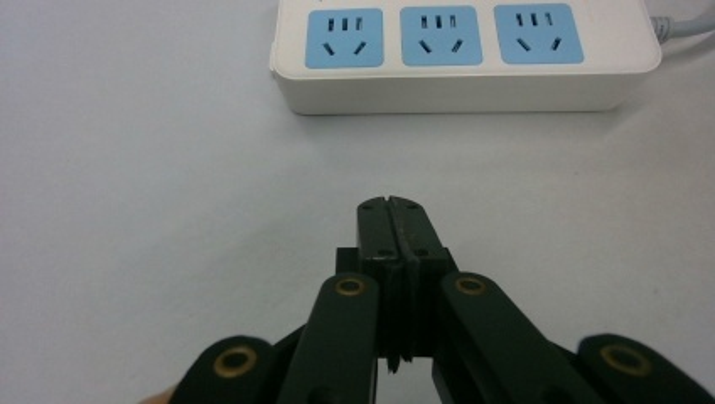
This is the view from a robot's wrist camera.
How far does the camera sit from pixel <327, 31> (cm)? 16.6
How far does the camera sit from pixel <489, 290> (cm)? 7.2
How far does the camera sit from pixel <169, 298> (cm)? 15.5
